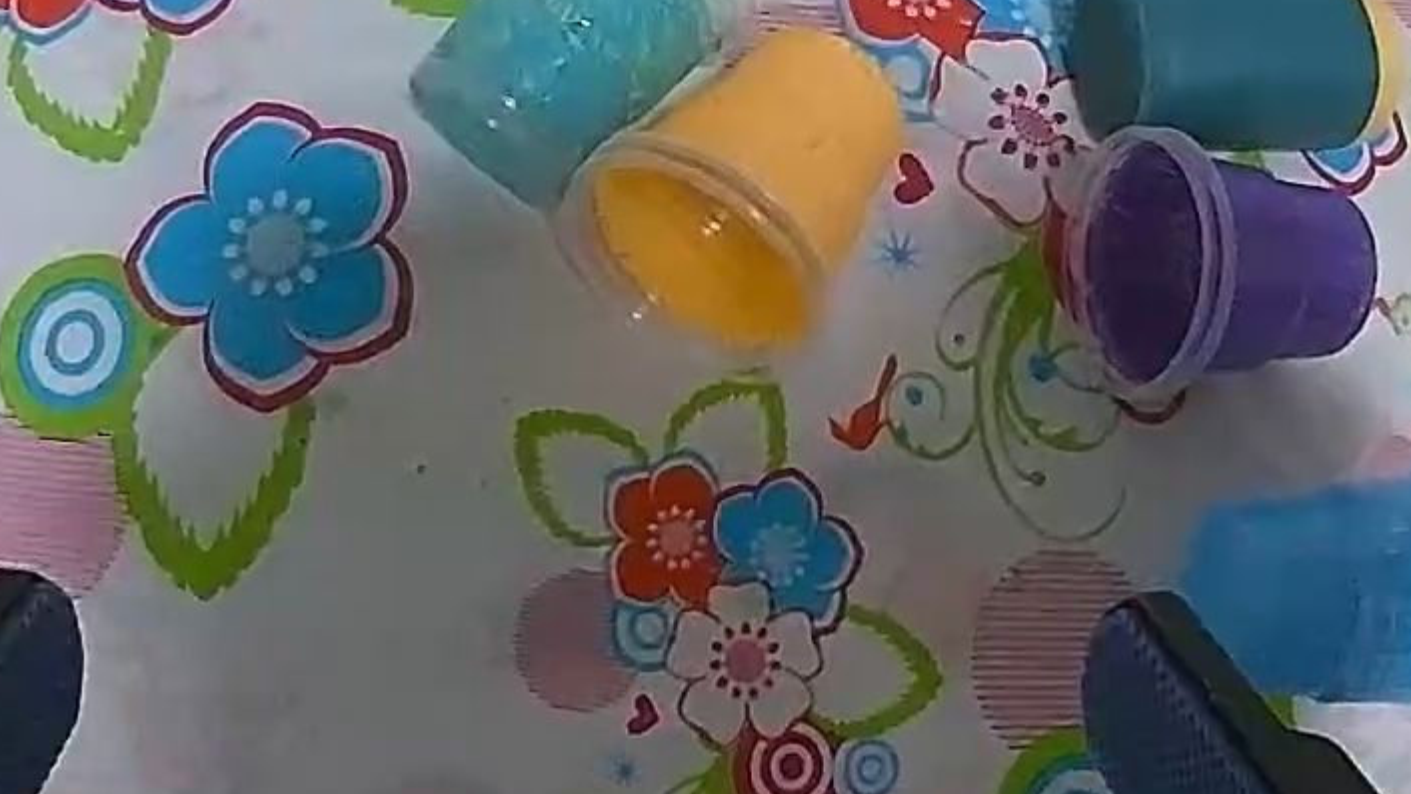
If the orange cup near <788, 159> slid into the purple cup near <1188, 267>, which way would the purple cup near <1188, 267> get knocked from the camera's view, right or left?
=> right
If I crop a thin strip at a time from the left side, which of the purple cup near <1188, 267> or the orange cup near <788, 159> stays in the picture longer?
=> the purple cup
